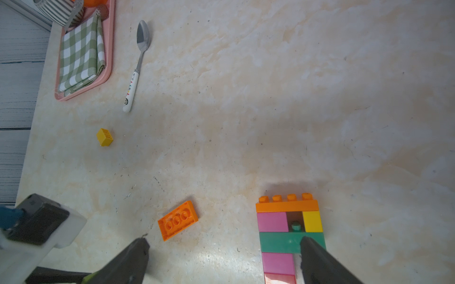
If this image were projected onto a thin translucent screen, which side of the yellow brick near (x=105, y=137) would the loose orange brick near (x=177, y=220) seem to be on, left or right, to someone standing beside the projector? right
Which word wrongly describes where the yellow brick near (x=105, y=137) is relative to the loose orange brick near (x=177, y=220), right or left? right
